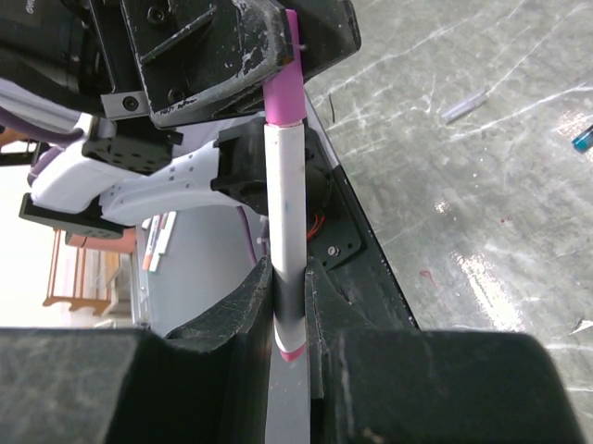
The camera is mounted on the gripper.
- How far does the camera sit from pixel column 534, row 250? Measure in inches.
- Around 11 in
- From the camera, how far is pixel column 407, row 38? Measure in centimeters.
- Around 43 cm
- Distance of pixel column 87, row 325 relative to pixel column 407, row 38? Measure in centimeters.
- Around 217 cm
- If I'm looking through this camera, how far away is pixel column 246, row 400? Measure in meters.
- Around 0.07 m
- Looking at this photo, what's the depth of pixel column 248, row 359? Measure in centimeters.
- Around 8 cm
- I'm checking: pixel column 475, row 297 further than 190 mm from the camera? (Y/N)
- Y
